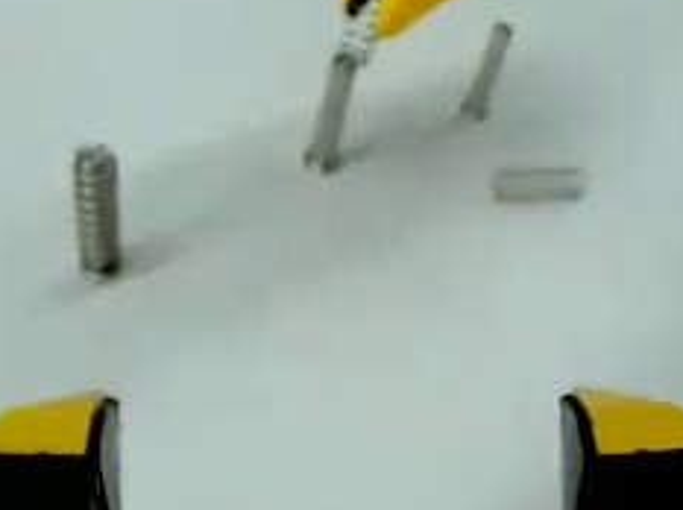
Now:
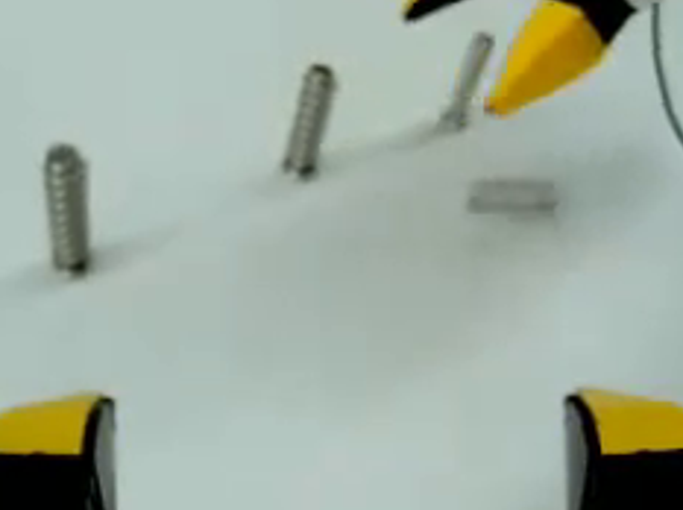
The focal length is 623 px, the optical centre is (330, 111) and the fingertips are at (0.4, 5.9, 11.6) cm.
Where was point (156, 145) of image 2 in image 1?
[178, 140]
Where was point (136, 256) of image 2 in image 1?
[164, 256]
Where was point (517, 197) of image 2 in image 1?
[541, 185]
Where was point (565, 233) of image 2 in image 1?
[589, 220]
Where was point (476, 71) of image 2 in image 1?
[496, 61]
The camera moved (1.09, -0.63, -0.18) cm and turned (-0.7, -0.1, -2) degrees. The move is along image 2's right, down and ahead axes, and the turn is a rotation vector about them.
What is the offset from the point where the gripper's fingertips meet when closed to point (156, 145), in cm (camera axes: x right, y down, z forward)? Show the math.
Same point in image 1: (178, 140)
Lens distortion: too large to triangulate
Depth by eye ≈ 29.6 cm
Right of the camera ≈ -8.5 cm
Down from the camera ≈ 1.7 cm
Offset = (right, down, depth) − fingertips = (-8.5, 1.7, 29.6) − (0.4, 5.9, 11.6) = (-8.9, -4.2, 18.0) cm
Between the fingers? no
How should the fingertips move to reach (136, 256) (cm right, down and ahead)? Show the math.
Same point in image 1: (164, 256)
Lens distortion: too large to triangulate
Depth by eye ≈ 24.0 cm
Right of the camera ≈ -7.9 cm
Down from the camera ≈ 5.9 cm
Offset = (right, down, depth) − fingertips = (-7.9, 5.9, 24.0) − (0.4, 5.9, 11.6) = (-8.3, 0.0, 12.4) cm
Between the fingers? no
